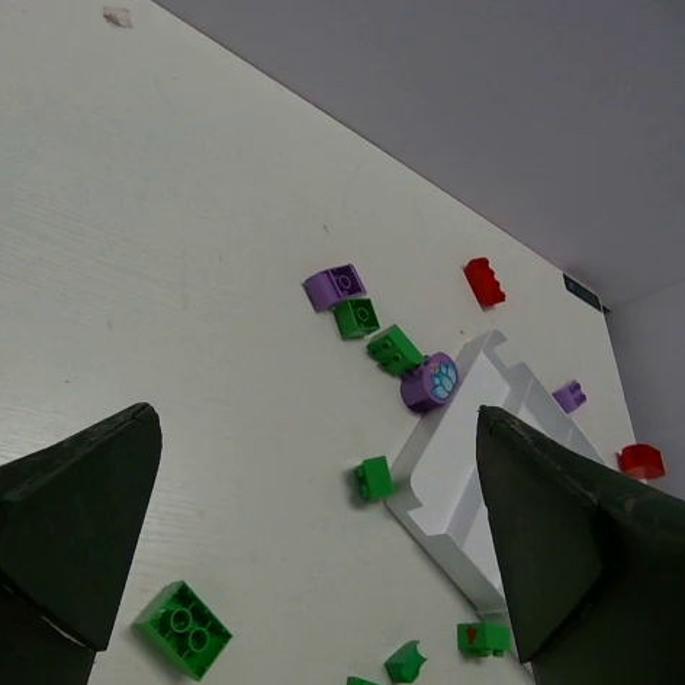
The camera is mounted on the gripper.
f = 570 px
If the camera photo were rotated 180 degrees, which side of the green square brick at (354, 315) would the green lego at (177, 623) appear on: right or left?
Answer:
right
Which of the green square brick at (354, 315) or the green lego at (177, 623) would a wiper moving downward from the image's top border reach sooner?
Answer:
the green square brick
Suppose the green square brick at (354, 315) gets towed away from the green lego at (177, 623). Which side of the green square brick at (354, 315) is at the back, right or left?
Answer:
left
